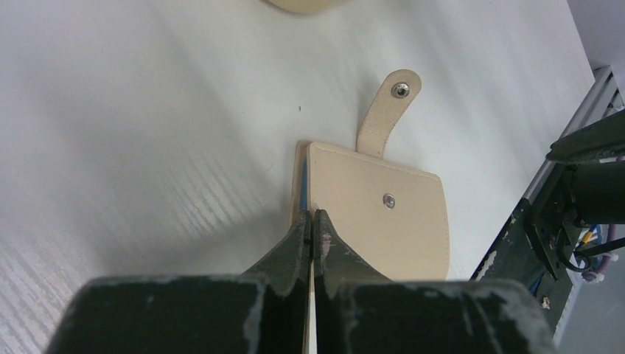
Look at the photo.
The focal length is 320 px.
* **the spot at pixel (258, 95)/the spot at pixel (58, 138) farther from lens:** spot at pixel (258, 95)
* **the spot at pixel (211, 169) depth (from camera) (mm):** 146
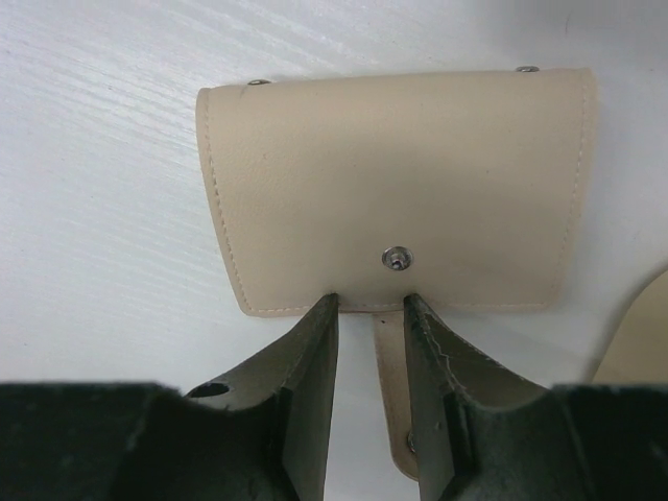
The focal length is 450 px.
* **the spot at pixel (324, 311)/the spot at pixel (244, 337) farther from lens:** spot at pixel (244, 337)
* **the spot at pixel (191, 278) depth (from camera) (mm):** 158
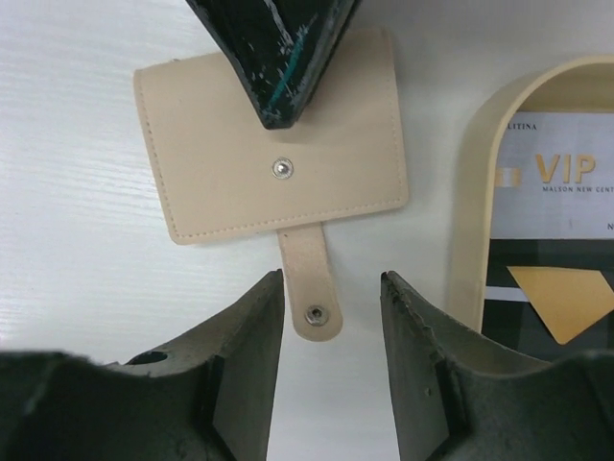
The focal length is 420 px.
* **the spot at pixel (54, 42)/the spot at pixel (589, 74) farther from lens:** spot at pixel (54, 42)
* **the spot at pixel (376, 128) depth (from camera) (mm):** 173
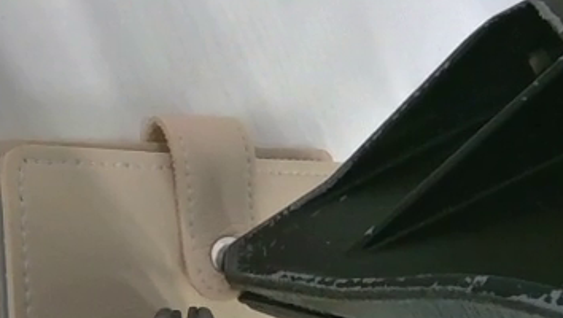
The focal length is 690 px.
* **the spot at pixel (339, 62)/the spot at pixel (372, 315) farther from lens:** spot at pixel (339, 62)
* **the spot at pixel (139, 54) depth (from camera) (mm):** 169
